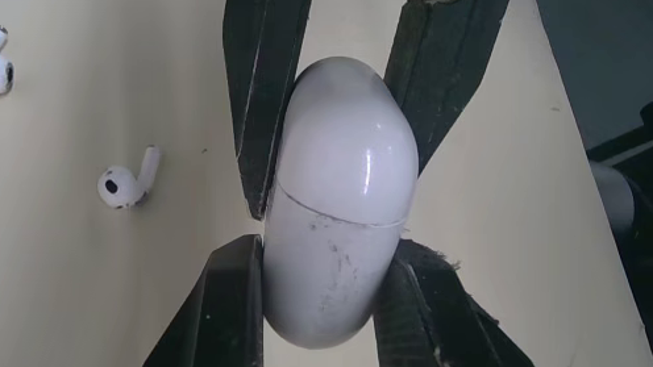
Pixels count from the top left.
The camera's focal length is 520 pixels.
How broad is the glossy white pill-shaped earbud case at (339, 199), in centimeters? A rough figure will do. Around 2 cm across.
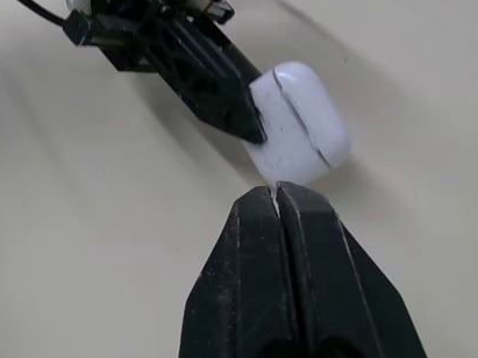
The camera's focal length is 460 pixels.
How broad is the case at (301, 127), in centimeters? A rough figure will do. Around 4 cm across.
